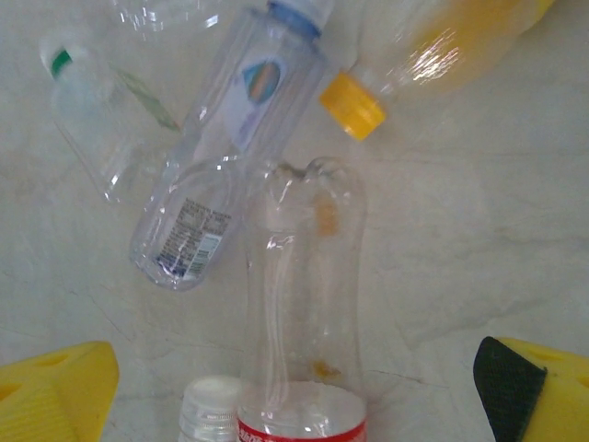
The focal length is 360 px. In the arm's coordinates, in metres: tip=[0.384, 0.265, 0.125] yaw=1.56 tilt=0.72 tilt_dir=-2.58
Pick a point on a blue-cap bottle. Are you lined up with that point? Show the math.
Blue-cap bottle: at (231, 148)
Where the gripper would land if lowered straight down: (384, 311)
Offset right in the image ≈ -0.065 m
Offset up in the image ≈ 0.084 m
Image right, in the arm's axes = (cos(yaw), sin(yaw)) = (cos(1.56), sin(1.56)) = (0.011, 1.000)
Image up, in the arm's axes = (-sin(yaw), cos(yaw)) = (-1.000, 0.011)
Move = offset right · image right + offset up · image up = -0.065 · (0.011, 1.000) + 0.084 · (-1.000, 0.011) = (-0.085, -0.064) m
Target = tip + move = (0.384, 0.265) + (-0.085, -0.064) = (0.299, 0.201) m
Length of the move = √((-0.085)² + (-0.064)²) = 0.106 m
Lined up (within 0.02 m)? 0.106 ≥ 0.02, so no
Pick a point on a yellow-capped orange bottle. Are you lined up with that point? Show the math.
Yellow-capped orange bottle: at (442, 55)
Where the gripper would land if lowered straight down: (384, 311)
Offset right in the image ≈ 0.038 m
Offset up in the image ≈ 0.113 m
Image right, in the arm's axes = (cos(yaw), sin(yaw)) = (cos(1.56), sin(1.56)) = (0.011, 1.000)
Image up, in the arm's axes = (-sin(yaw), cos(yaw)) = (-1.000, 0.011)
Move = offset right · image right + offset up · image up = 0.038 · (0.011, 1.000) + 0.113 · (-1.000, 0.011) = (-0.113, 0.039) m
Target = tip + move = (0.384, 0.265) + (-0.113, 0.039) = (0.271, 0.304) m
Length of the move = √((-0.113)² + 0.039²) = 0.120 m
Lined up (within 0.02 m)? 0.120 ≥ 0.02, so no
